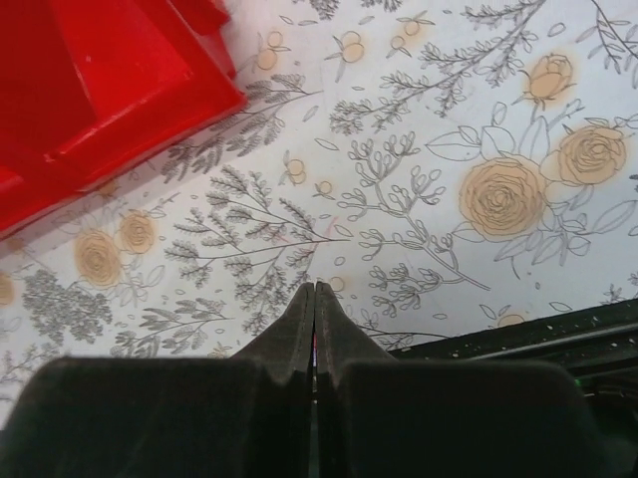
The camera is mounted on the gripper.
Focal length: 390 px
Question: What depth does the camera see the point at (478, 344) at (mm)? No need to be exact.
Answer: Approximately 207 mm.

Question: Please compute the straight-line distance between the point at (478, 344) and the point at (599, 226). [mm] No need to be exact.
Answer: Approximately 81 mm.

Question: The point at (24, 408) and the point at (17, 323): which is further from the camera?
Answer: The point at (17, 323).

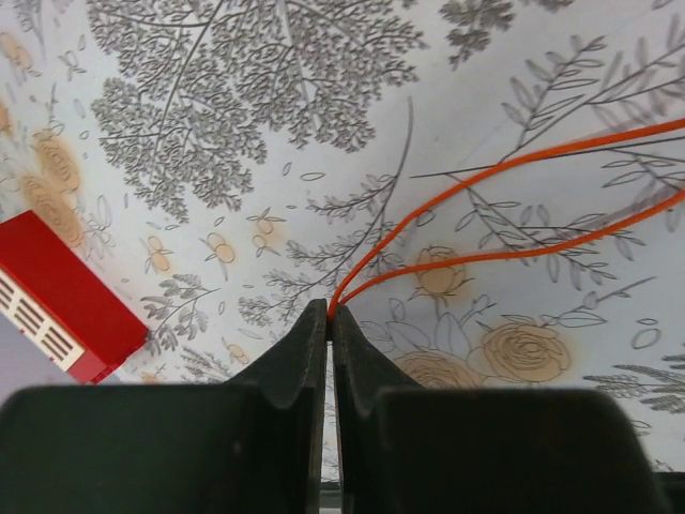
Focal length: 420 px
Question: What depth does the camera see the point at (241, 331) at (mm)? No need to be exact.
Answer: Approximately 209 mm.

Question: Please compute the straight-line distance between the point at (493, 323) and the point at (241, 331). [mm] No need to be exact.
Answer: Approximately 123 mm.

Question: The point at (523, 223) and the point at (493, 323): which is further from the camera?
Answer: The point at (493, 323).

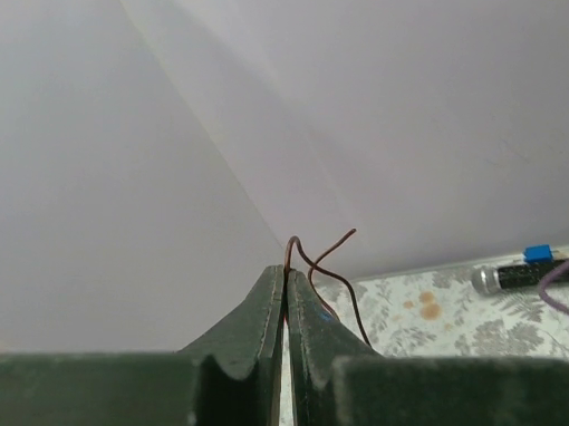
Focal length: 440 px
Question: What depth does the camera see the point at (182, 29) at (mm)? No need to be exact.
Answer: Approximately 839 mm.

Question: Please compute the straight-line distance between the point at (273, 197) and the point at (136, 322). [mm] No need to be exact.
Answer: Approximately 434 mm.

Question: The point at (273, 197) and the point at (136, 322): which is further from the camera?
Answer: The point at (273, 197).

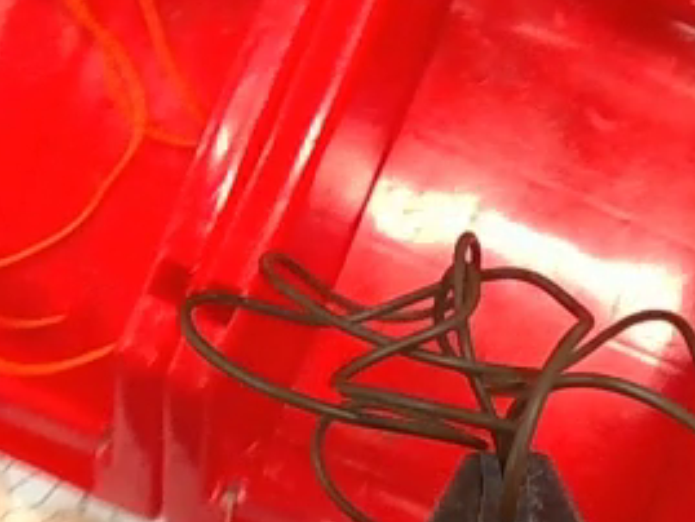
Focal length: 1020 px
Question: What depth does the camera see the point at (83, 21) at (mm)? No need to be exact.
Answer: Approximately 282 mm.

Question: Please compute the straight-line distance between the point at (83, 21) and the point at (567, 19). [mm] No need to be exact.
Answer: Approximately 125 mm.

Question: The point at (282, 6) and the point at (644, 197): which is further from the camera?
Answer: The point at (644, 197).

